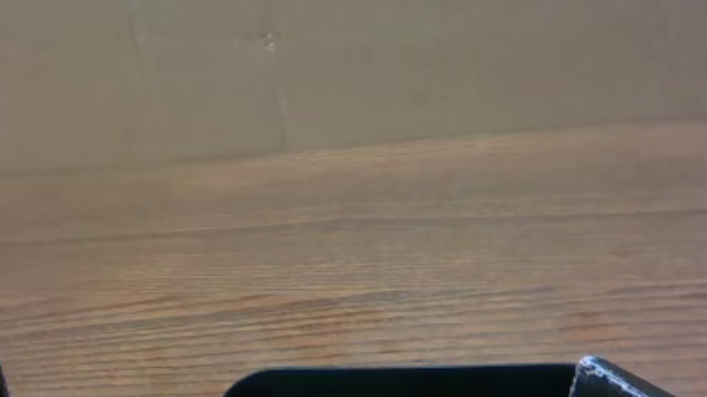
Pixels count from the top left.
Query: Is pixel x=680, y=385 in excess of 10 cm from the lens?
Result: yes
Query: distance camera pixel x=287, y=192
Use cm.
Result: Looks like 56.9 cm.
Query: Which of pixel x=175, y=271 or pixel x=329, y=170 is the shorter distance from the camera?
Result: Pixel x=175, y=271 is closer to the camera.
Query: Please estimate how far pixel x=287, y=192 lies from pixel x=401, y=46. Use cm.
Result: About 18.8 cm.
